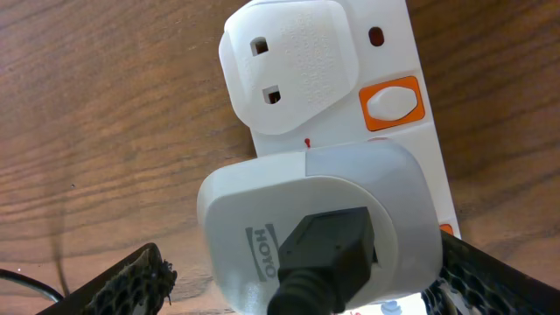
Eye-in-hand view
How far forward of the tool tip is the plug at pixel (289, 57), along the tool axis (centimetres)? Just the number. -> 3
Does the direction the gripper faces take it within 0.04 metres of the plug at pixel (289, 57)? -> no
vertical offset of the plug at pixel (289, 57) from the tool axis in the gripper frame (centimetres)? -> up 6
